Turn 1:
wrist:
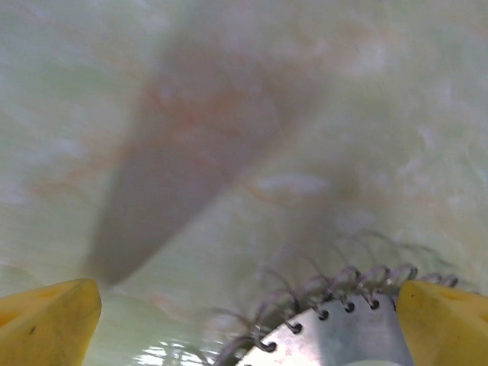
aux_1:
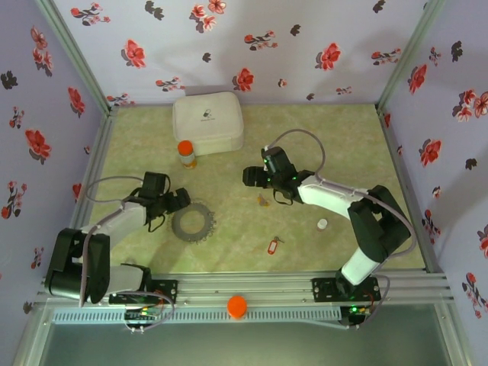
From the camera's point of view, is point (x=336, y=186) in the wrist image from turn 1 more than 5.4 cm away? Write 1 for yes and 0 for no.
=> 1
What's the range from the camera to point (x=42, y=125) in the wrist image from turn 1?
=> 9.3 cm
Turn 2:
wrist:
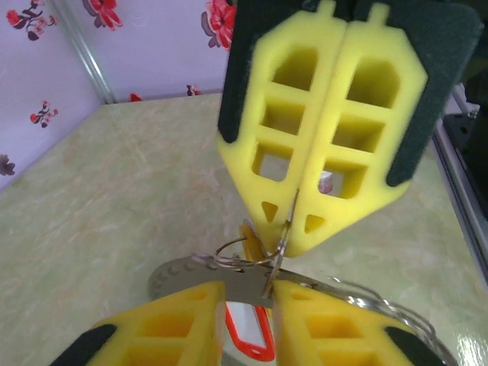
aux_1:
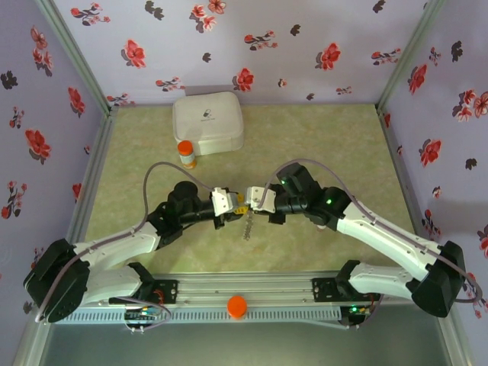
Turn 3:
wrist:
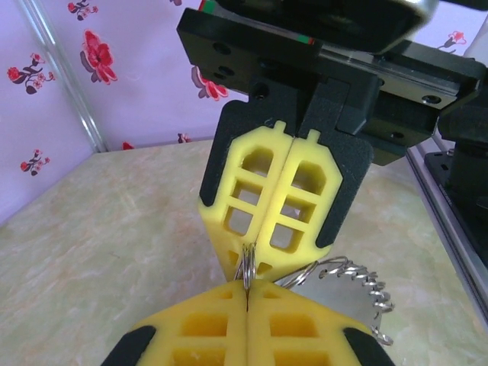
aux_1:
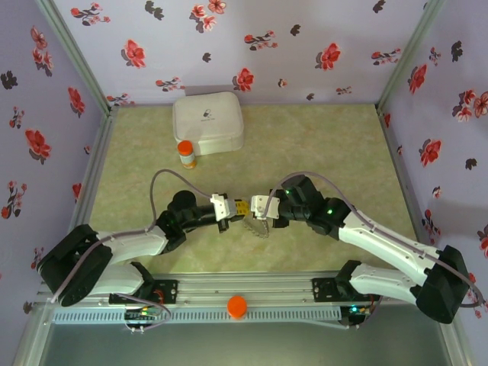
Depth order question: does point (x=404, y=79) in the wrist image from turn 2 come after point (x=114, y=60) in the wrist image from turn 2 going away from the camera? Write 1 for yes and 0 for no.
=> 0
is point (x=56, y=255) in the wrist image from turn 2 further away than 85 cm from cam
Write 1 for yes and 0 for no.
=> 0
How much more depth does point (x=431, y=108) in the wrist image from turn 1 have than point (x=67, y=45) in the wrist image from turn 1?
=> 3.6 cm
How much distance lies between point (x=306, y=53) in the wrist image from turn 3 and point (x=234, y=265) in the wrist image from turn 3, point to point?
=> 7.9 cm
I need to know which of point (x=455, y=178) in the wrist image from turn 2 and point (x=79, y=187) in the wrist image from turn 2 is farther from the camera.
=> point (x=79, y=187) in the wrist image from turn 2
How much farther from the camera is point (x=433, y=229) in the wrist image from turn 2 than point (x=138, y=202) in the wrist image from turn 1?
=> 20.1 cm
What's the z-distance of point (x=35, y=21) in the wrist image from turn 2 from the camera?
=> 62.8 cm
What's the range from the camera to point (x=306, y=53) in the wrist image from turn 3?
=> 9.7 cm
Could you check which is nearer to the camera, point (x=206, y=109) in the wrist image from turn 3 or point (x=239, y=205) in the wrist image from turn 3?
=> point (x=239, y=205) in the wrist image from turn 3
